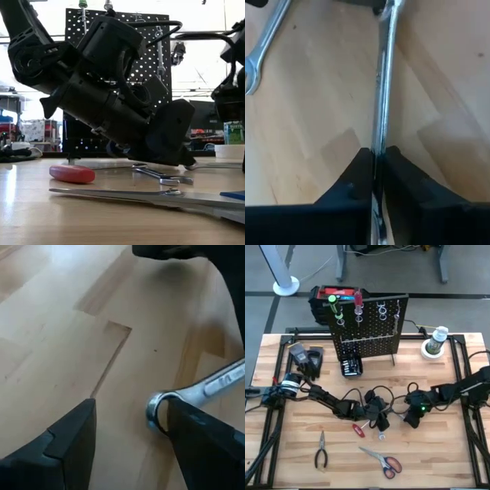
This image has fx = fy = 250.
In 3D, how far are the fingertips from the silver wrench at (223,382) (mm)? Don't use digits. Answer: fifty-one millimetres
